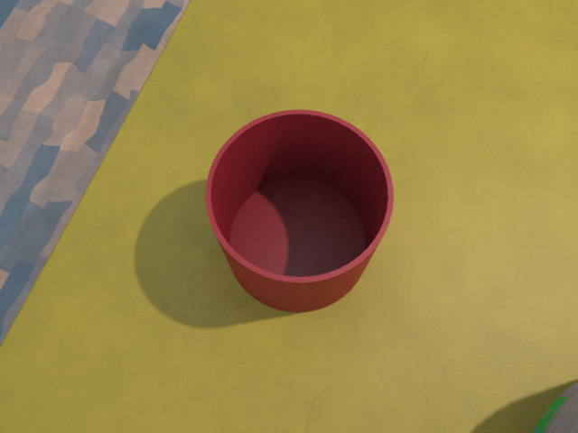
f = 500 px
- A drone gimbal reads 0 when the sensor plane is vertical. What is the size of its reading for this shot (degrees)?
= 69
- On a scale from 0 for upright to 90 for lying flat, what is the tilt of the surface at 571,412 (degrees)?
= 0
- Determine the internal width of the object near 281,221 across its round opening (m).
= 0.088
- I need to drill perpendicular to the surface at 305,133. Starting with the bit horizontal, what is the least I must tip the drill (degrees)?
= 0
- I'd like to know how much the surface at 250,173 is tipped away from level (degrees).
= 90
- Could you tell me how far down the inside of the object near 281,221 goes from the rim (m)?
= 0.080
